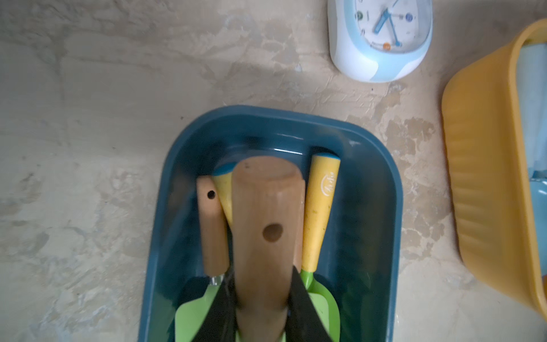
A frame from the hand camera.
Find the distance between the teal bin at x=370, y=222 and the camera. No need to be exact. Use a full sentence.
The estimated depth of the teal bin at x=370, y=222 from the camera is 16 centimeters.
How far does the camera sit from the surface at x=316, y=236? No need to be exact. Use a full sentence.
Judging by eye, the surface at x=316, y=236 is 17 centimeters from the camera.
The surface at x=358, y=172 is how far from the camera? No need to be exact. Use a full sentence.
The depth of the surface at x=358, y=172 is 17 centimeters.
